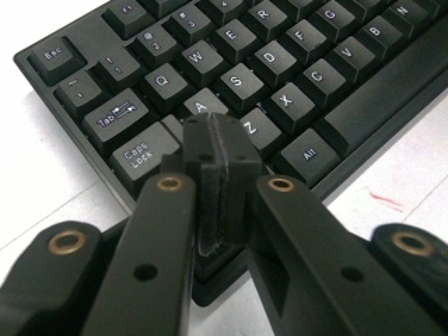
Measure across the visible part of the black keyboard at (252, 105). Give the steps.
True size: about 15.5 cm
Edges: (48, 105), (424, 105)
Size in pixels = 424 - 48 = 376 px
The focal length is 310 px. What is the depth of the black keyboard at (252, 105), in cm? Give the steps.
Depth = focal length * true size / size in pixels = 310 * 15.5 / 376 = 12.8 cm
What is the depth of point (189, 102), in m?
0.117
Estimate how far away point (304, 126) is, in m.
0.120
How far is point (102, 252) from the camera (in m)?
0.061
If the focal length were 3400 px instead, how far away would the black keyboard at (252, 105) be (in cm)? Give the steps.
Depth = focal length * true size / size in pixels = 3400 * 15.5 / 376 = 140.2 cm
